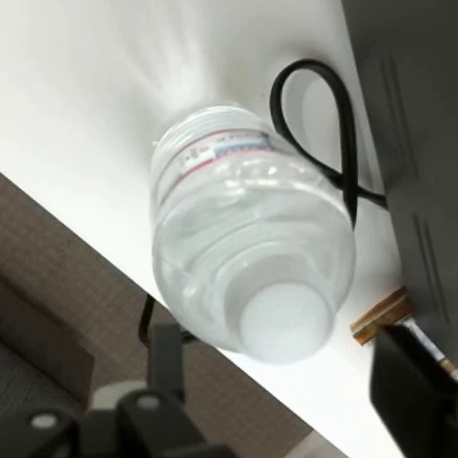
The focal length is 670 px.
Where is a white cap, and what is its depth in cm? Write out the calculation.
Position in the image: (286, 316)
Opposite edges: (239, 322), (332, 322)
Apparent span = 332 - 239 = 93 px
Physical span ≈ 2.7 cm
Depth = focal length · physical span / apparent span = 670 · 2.7 / 93 = 19.5 cm
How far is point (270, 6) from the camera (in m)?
0.319
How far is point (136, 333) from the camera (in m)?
1.231
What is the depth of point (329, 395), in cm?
39.2
